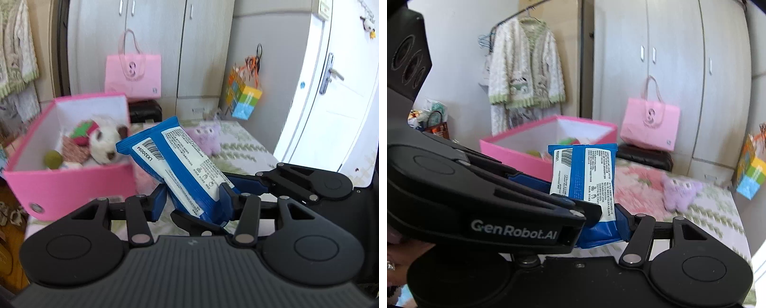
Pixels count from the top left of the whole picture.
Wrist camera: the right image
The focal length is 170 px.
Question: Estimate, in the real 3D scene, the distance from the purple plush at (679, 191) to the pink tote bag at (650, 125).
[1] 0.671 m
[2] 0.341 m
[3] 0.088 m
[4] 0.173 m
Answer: 1

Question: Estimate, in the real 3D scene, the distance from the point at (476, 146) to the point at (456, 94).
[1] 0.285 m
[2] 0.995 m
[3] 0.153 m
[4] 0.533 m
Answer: 4

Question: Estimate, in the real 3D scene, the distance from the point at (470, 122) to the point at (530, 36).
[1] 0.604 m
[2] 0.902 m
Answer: 2

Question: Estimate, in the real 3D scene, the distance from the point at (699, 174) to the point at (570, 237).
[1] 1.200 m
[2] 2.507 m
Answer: 1

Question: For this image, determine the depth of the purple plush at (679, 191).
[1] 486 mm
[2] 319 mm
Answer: 2

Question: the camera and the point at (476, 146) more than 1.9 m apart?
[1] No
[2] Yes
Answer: 1

